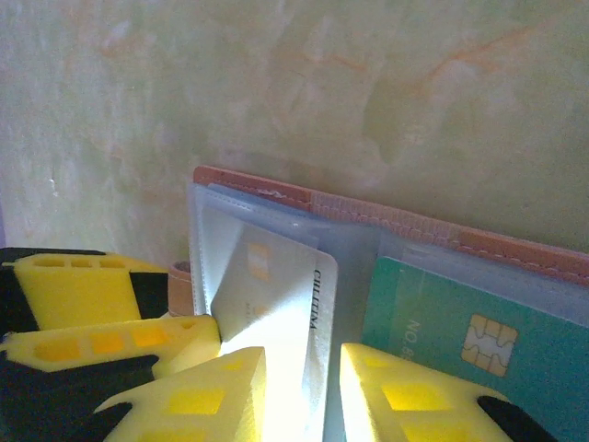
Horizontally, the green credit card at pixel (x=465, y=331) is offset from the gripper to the right.
